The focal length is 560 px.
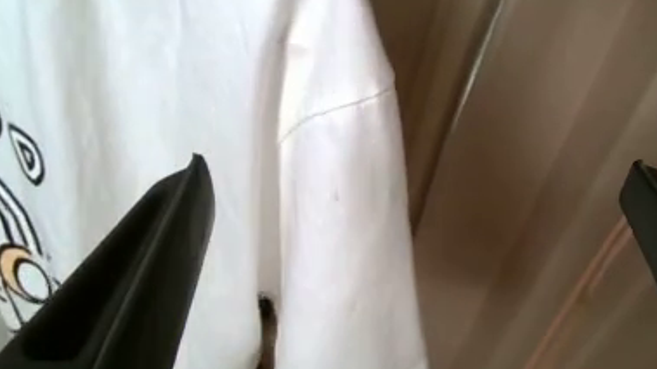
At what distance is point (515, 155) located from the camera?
657 millimetres

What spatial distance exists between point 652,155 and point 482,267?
345 millimetres

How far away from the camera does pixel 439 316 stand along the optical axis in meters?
0.890

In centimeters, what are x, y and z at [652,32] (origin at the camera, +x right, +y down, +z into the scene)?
(28.0, -13.2, 45.9)

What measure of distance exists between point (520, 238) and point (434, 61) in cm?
25.4

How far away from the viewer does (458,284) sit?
0.832 meters

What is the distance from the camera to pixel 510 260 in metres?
0.733

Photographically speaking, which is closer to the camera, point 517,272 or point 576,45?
point 576,45

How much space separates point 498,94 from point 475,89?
0.026 metres

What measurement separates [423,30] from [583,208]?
31.8 cm

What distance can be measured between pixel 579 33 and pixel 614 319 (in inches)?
13.47

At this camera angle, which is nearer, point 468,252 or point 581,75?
point 581,75

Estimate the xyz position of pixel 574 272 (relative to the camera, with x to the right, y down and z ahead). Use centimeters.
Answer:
(28.9, 10.4, 62.5)

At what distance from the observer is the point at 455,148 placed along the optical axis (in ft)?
2.144

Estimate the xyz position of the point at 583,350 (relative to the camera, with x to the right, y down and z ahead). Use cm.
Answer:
(33.9, 22.1, 69.9)

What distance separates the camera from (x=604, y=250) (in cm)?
58.8

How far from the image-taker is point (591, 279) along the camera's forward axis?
0.622 meters

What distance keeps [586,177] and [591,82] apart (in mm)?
97

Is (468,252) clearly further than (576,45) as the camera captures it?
Yes

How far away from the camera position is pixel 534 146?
645 mm

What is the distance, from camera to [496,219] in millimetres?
733
